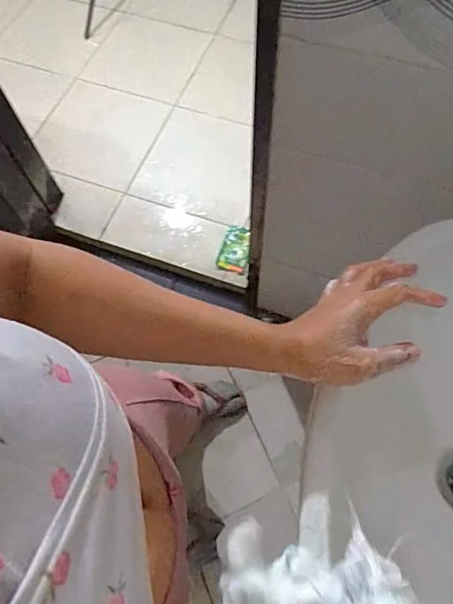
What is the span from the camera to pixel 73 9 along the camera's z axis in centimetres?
188.4

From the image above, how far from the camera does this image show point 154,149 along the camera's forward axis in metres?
1.64

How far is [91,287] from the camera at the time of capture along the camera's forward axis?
343mm

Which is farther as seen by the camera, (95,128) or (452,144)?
(95,128)

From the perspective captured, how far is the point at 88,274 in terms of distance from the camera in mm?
342

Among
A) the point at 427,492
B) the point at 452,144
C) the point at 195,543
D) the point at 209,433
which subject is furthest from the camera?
the point at 209,433

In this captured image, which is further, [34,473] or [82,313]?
[82,313]

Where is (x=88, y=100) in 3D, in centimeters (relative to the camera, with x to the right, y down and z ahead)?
(-50.4, -73.5, 165.5)

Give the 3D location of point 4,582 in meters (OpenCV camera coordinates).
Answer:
(-0.078, 0.098, 0.180)

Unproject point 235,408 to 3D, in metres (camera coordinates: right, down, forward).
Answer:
(0.025, 0.274, 1.281)

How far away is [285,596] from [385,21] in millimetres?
553

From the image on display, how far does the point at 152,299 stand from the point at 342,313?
0.489 feet

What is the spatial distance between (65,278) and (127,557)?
0.603 feet

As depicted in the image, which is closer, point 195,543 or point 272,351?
point 272,351

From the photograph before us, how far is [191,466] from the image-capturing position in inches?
51.08

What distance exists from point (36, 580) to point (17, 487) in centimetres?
3.2

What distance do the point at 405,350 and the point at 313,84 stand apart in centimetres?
41.5

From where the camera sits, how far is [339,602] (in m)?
0.34

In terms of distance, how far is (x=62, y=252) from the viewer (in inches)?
13.42

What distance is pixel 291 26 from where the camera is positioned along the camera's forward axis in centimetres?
53.7

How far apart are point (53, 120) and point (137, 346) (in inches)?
61.44

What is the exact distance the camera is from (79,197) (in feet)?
4.94

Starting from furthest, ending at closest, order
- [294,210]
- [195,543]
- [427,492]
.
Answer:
[195,543] → [294,210] → [427,492]
